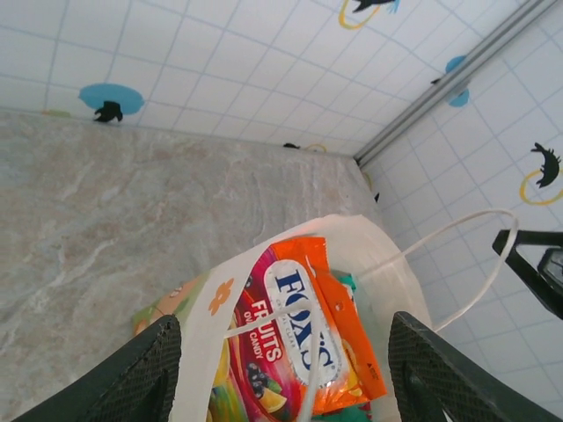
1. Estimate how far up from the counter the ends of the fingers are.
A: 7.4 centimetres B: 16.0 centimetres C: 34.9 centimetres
C
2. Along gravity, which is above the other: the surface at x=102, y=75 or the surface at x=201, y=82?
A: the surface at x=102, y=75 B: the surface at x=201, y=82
B
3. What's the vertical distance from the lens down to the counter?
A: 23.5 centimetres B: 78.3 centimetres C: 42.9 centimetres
C
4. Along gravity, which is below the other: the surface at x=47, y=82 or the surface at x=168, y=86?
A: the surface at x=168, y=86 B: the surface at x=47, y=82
B
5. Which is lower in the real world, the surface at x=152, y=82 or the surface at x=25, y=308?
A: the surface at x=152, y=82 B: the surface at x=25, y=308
B
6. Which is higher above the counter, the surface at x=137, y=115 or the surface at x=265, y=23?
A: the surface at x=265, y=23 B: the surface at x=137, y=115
A
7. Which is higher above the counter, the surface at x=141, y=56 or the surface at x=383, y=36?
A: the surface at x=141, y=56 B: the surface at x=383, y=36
B
